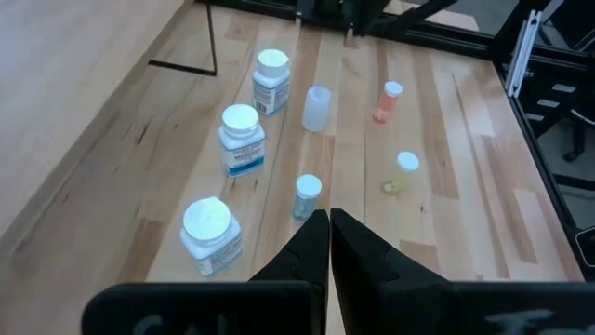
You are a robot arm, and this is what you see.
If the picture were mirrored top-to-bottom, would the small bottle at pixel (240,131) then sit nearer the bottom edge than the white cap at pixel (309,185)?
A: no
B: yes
B
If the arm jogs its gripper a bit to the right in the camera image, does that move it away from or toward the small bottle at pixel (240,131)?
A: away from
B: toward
A
